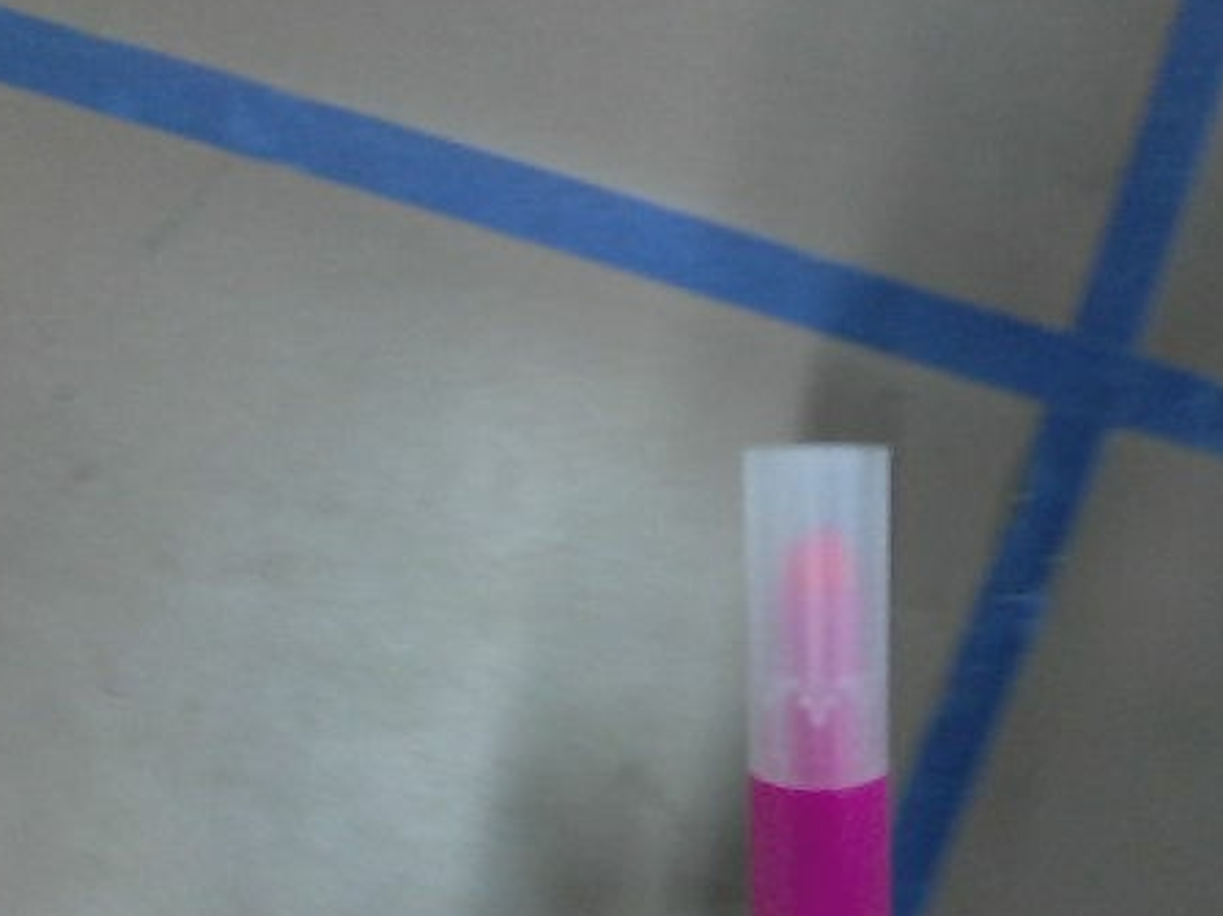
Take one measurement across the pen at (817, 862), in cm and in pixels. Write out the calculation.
Actual span ≈ 1.5 cm
Opposite edges: (752, 863), (887, 862)
Span in the image = √((887 − 752)² + (863 − 862)²) = 135 px
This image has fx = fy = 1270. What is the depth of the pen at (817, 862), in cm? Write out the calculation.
Distance from the camera = focal length × actual span ÷ span in the image = 1270 × 1.5 ÷ 135 = 14.1 cm
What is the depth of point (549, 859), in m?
0.189
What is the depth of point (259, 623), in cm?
18.3
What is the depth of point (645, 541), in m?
0.184
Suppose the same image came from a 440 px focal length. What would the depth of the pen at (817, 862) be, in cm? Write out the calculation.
Distance from the camera = focal length × actual span ÷ span in the image = 440 × 1.5 ÷ 135 = 4.9 cm
